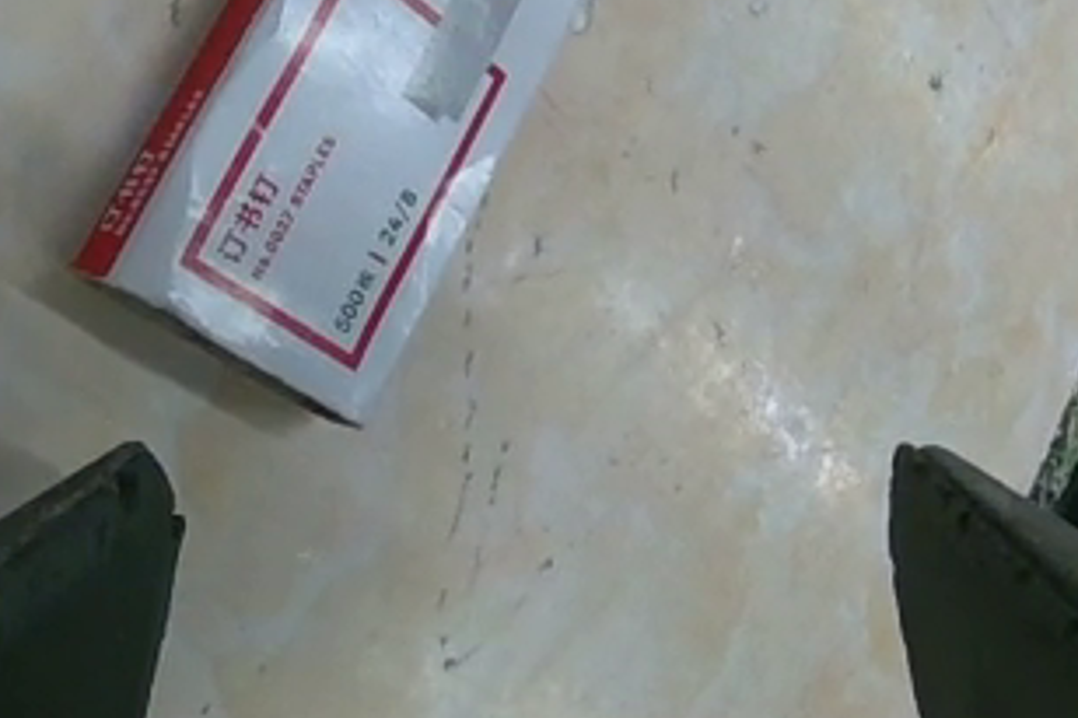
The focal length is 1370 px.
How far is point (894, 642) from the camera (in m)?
0.268
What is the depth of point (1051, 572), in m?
0.104
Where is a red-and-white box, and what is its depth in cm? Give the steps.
Pixel: (292, 204)
Edge pixels: (217, 17), (491, 173)
Apparent size = √((491 - 217)² + (173 - 17)²) = 315 px
Physical size ≈ 3.9 cm
Distance from the camera = focal length × physical size / apparent size = 1370 × 3.9 / 315 = 17.0 cm
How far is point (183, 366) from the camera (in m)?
0.165
